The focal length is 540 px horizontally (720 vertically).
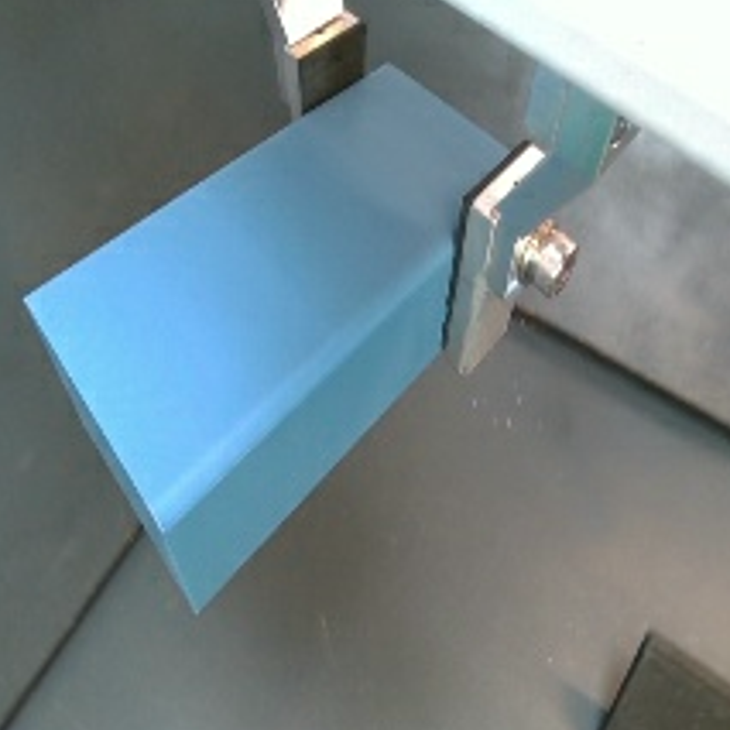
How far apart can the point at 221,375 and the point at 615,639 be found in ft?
0.711

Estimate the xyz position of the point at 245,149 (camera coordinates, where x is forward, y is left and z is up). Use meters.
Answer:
(0.288, 0.065, 0.087)

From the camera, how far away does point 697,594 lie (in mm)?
253

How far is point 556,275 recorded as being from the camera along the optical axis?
116mm

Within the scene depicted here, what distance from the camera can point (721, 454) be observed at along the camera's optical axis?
290mm

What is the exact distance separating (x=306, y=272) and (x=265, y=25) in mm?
225

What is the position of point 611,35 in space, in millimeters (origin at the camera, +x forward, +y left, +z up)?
(63, -29, 29)

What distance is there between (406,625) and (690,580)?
0.139m

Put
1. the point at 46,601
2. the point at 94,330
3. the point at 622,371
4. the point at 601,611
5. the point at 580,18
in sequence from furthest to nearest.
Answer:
1. the point at 622,371
2. the point at 601,611
3. the point at 46,601
4. the point at 94,330
5. the point at 580,18

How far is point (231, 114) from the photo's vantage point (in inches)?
11.12

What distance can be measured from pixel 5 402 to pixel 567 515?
0.254 m

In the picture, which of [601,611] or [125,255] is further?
[601,611]

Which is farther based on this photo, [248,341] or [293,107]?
[293,107]

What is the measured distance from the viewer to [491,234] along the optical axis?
0.116 metres

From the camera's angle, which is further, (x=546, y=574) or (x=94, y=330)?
(x=546, y=574)

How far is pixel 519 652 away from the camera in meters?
0.236

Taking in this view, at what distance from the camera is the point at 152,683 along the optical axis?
22.0cm

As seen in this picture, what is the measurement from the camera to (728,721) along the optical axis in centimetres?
19.9

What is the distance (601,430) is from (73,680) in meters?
0.269

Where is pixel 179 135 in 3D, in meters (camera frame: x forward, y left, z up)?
(0.262, 0.091, 0.085)

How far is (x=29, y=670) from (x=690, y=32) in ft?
0.838

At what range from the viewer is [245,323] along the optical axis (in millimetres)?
111

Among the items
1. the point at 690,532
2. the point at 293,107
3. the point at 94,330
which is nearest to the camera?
the point at 94,330
